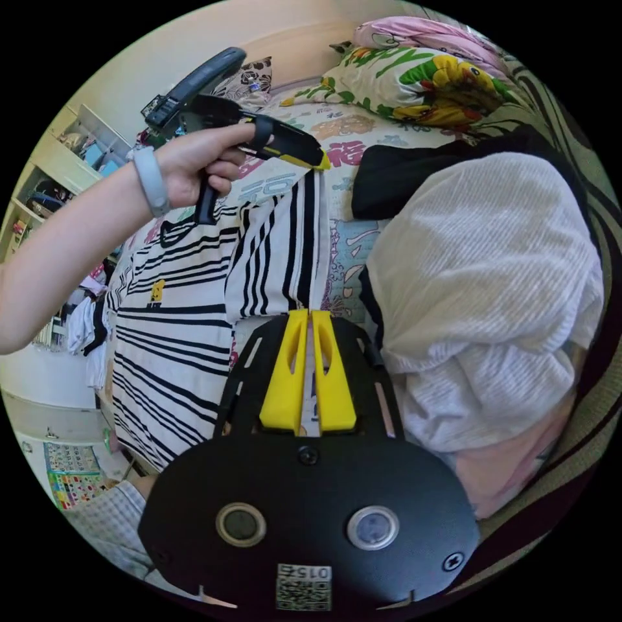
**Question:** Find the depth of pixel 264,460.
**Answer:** Maybe 1.7 in.

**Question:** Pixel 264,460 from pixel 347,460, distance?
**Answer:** About 1.0 in.

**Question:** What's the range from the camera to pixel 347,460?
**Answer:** Pixel 347,460 sits about 1.7 in away.

